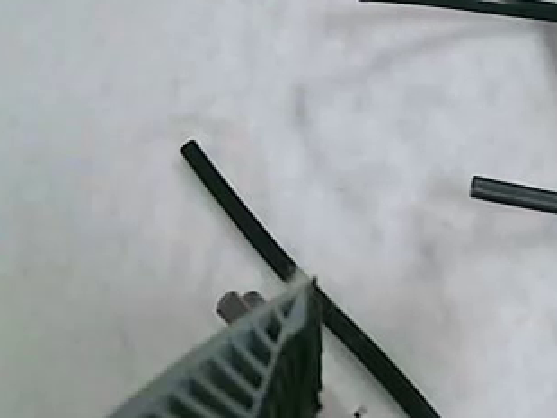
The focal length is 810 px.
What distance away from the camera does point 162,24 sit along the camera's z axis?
250 mm

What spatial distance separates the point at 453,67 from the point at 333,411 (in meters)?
0.097

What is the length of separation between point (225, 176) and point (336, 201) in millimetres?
33

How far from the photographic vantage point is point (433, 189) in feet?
0.668

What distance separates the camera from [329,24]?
0.232m

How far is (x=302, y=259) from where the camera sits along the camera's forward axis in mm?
206

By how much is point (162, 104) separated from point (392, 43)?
0.069 m

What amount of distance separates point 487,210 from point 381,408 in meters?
0.054

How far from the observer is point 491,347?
0.605 ft

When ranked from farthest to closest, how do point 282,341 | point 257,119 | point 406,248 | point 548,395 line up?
point 257,119 > point 406,248 > point 548,395 > point 282,341

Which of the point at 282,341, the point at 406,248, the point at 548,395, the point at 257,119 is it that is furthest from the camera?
the point at 257,119

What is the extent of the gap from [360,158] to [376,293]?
0.037 metres

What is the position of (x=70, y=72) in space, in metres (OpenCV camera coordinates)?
(-0.062, -0.042, 0.252)

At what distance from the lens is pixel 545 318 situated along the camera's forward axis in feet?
0.601

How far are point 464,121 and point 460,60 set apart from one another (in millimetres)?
19

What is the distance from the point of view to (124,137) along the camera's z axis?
23.7cm

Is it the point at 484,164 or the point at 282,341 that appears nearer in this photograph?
the point at 282,341

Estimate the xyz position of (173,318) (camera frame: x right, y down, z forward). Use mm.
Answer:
(-26, 27, 211)

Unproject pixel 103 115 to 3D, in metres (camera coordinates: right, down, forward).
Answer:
(-0.051, -0.027, 0.242)

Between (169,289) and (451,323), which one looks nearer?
(451,323)

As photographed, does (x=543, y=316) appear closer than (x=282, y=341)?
No

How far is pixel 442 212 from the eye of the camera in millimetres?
200

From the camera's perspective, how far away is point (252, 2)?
244 mm
